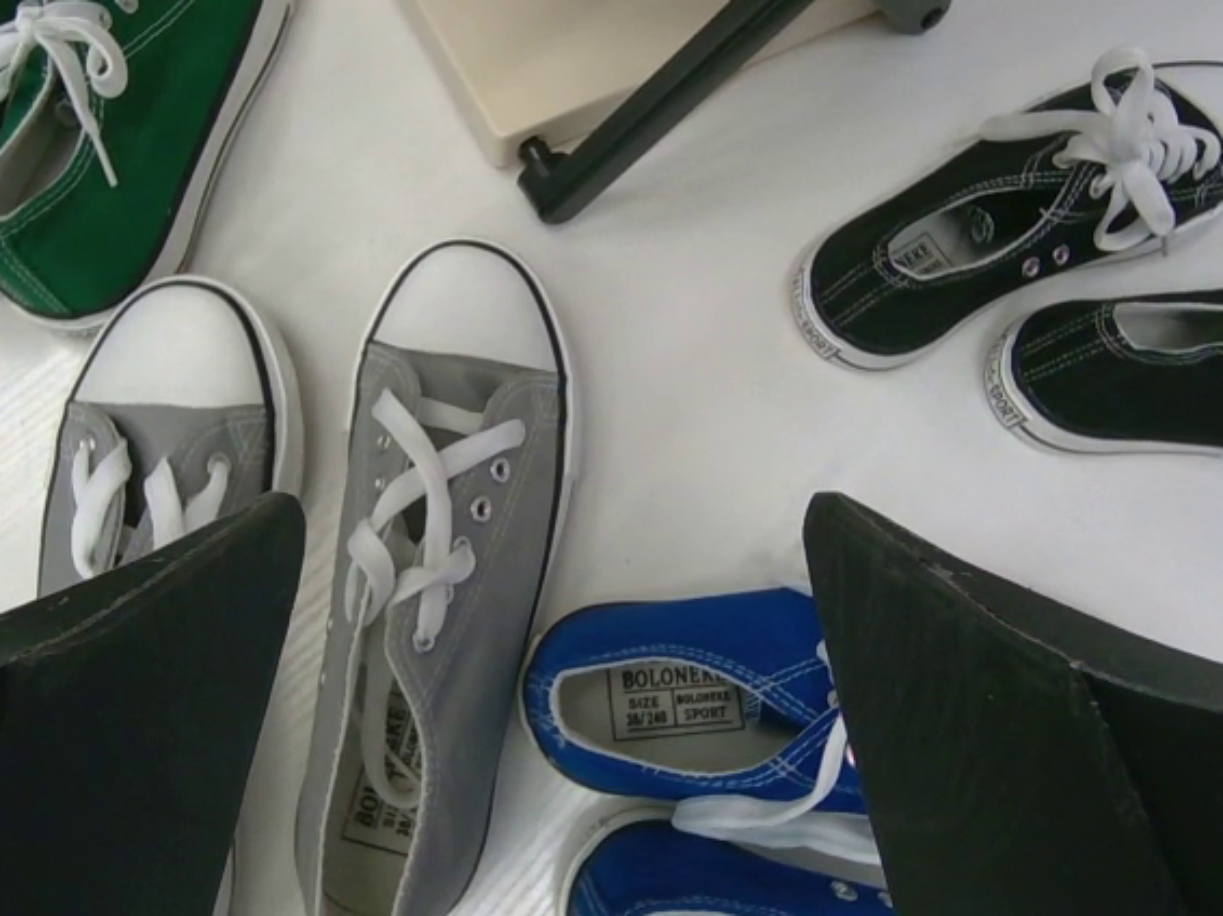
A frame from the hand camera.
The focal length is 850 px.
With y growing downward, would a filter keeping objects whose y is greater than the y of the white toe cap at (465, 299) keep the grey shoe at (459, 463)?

Yes.

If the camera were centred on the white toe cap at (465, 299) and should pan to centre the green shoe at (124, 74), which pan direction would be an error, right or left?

Right.

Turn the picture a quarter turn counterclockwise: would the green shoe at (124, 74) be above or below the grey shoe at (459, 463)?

Below.

